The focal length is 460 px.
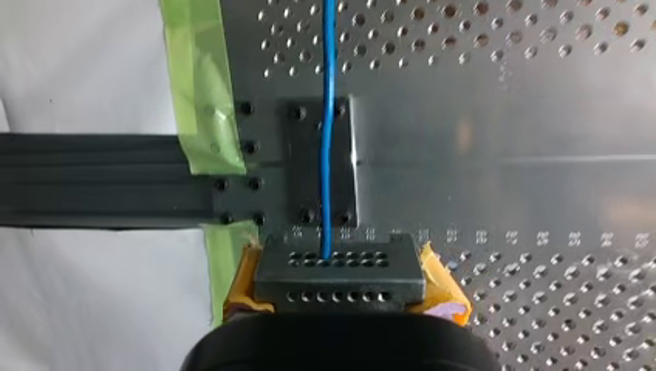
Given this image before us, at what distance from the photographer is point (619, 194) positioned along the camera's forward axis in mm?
303

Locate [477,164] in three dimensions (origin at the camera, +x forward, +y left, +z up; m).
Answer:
(0.323, -0.102, 0.024)

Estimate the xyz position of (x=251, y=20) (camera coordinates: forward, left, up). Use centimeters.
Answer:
(34.0, 5.7, 13.0)

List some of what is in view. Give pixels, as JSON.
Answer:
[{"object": "thin blue cable", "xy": [328, 115]}]

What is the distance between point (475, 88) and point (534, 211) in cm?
9.3

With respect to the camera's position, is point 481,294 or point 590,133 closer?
point 590,133

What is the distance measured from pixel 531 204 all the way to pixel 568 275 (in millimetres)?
58

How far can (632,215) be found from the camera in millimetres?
304

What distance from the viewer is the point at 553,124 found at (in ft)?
1.00

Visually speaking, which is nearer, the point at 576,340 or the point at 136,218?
the point at 576,340

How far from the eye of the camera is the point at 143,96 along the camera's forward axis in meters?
0.38

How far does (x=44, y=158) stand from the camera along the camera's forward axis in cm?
42.2

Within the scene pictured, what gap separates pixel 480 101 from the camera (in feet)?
1.02

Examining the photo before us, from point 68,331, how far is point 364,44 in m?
0.40

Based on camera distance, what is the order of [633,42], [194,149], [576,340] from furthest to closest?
1. [194,149]
2. [576,340]
3. [633,42]

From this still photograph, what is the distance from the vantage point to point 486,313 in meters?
0.35

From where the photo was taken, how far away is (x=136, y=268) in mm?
425

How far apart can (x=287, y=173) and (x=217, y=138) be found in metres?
0.06
